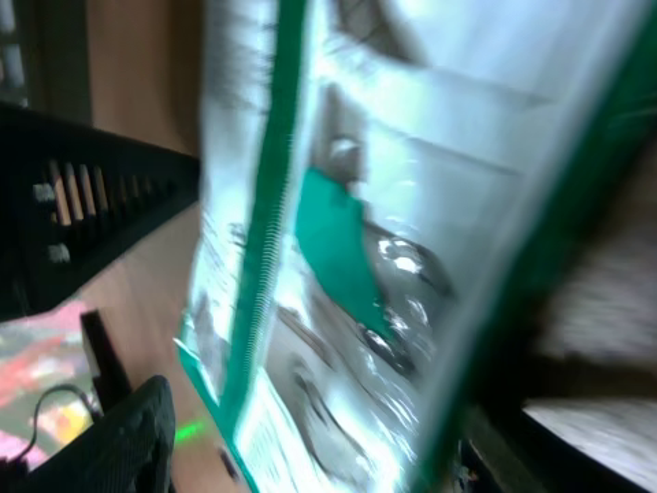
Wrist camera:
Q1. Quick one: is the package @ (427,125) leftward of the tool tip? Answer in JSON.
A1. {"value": false}

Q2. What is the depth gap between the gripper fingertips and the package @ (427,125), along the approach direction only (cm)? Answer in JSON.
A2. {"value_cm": 1.8}

